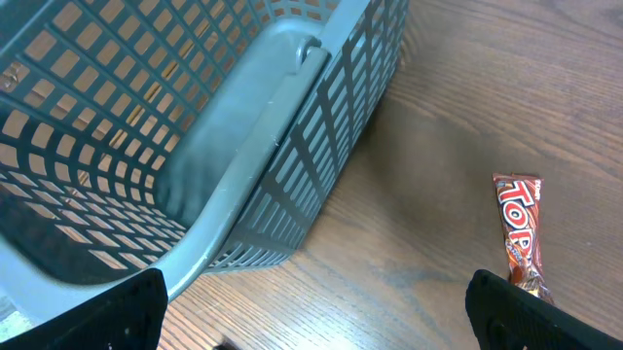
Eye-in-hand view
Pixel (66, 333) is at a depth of 6.1cm.
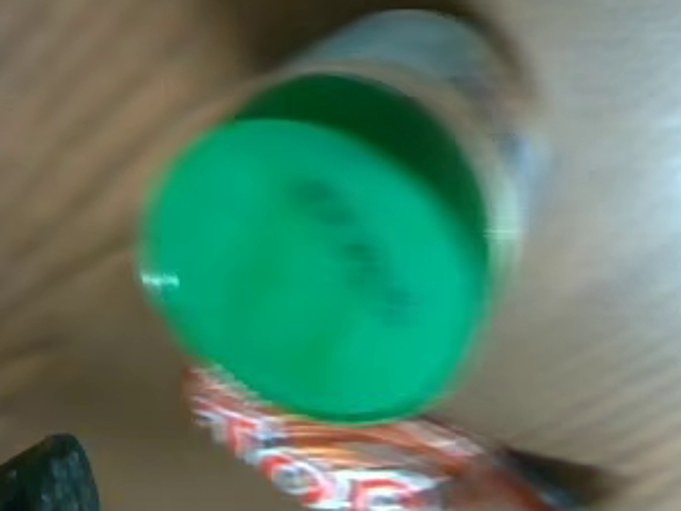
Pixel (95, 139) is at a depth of 25.2cm.
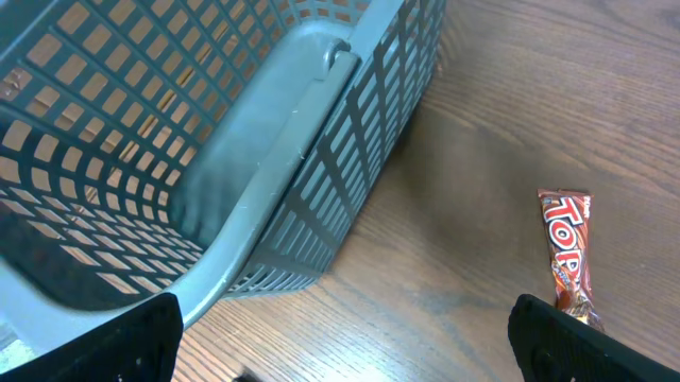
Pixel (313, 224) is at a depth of 25.1cm.
